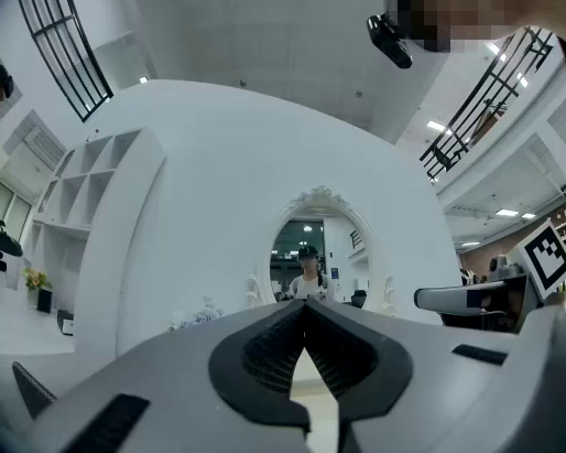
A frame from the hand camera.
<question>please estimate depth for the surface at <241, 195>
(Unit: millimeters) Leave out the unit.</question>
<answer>832</answer>
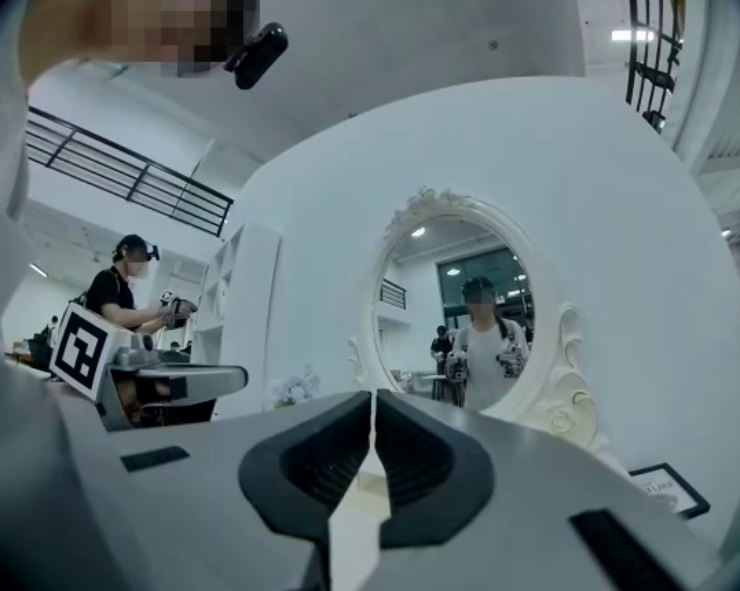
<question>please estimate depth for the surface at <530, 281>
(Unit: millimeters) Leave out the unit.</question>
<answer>401</answer>
